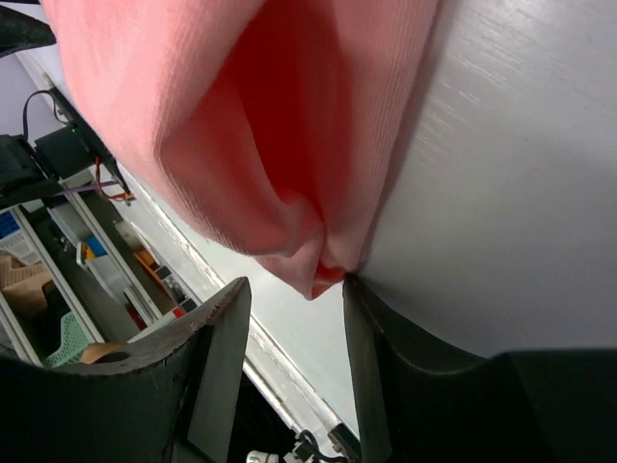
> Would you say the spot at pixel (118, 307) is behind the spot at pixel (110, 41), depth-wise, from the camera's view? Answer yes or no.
Yes.
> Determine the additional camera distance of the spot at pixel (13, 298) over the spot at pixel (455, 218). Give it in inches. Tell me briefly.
About 85.4 inches further away.
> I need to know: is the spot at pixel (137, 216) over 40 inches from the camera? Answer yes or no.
No.
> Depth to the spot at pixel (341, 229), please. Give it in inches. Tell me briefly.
Somewhere near 4.6 inches.
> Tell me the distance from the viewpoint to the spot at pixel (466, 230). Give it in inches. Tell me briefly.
Maybe 3.4 inches.
